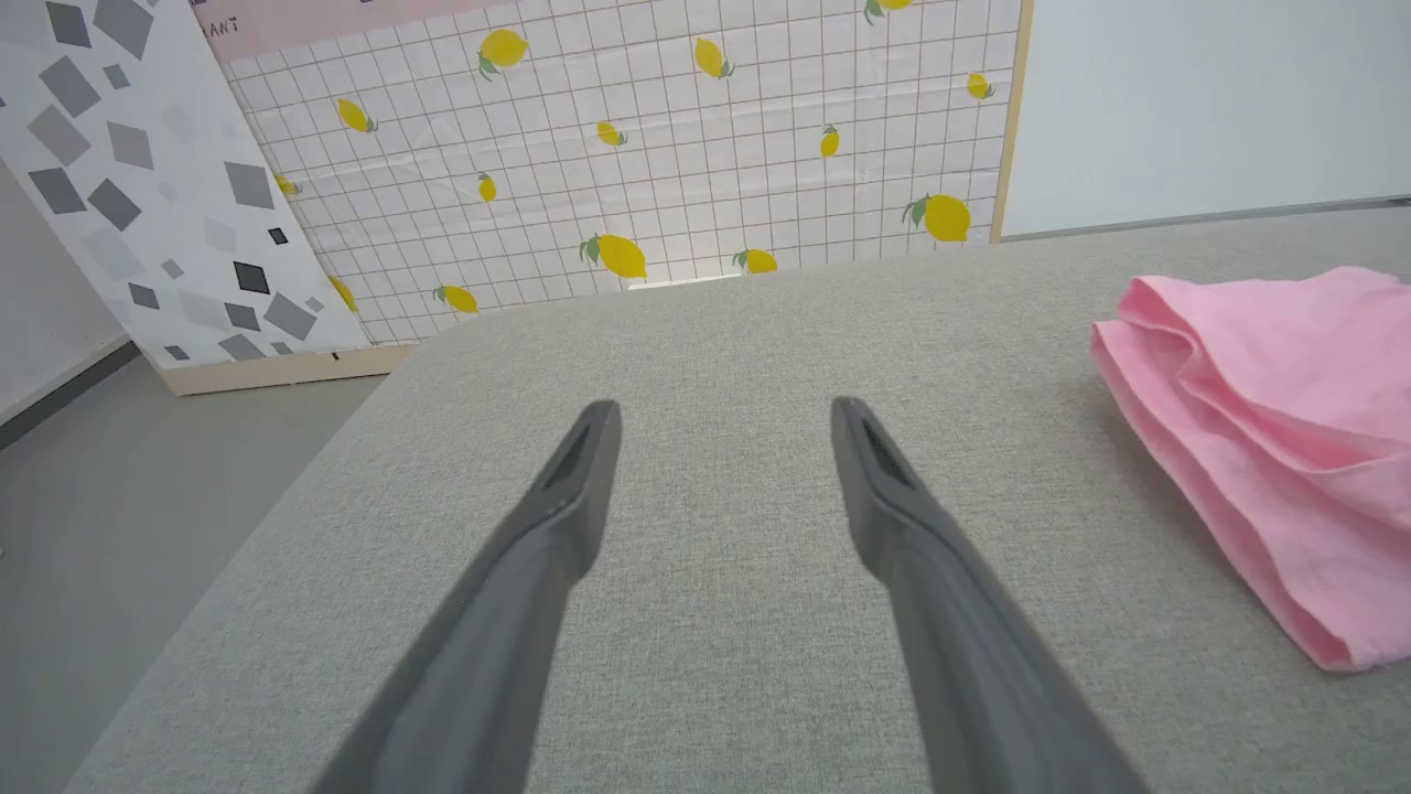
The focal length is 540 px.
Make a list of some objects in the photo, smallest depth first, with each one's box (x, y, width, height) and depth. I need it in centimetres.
1. lemon print panel: [478, 29, 50, 50], 81.6 cm
2. lemon print panel: [694, 37, 40, 41], 82.1 cm
3. white panel: [0, 0, 367, 366], 86.8 cm
4. lemon print panel: [903, 195, 67, 47], 95.9 cm
5. lemon print panel: [732, 249, 45, 24], 100.5 cm
6. lemon print panel: [579, 235, 67, 44], 101.3 cm
7. lemon print panel: [432, 285, 46, 28], 107.3 cm

